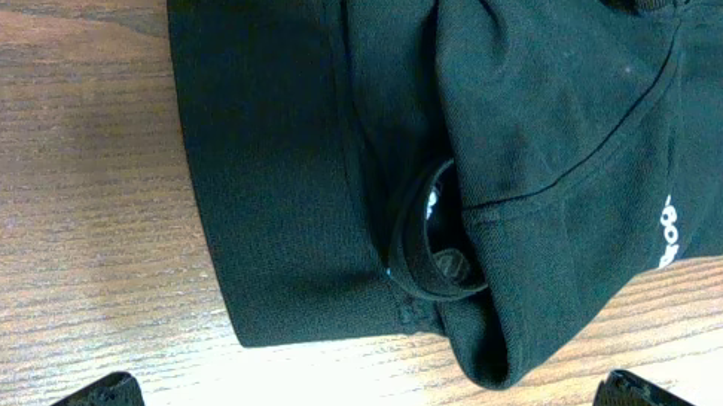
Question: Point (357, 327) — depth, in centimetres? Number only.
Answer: 19.1

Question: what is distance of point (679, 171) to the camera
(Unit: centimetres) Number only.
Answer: 22.8

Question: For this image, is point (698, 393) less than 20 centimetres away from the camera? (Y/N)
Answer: N

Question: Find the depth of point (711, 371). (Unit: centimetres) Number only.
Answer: 25.0

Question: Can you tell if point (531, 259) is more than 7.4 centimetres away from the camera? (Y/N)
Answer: Y

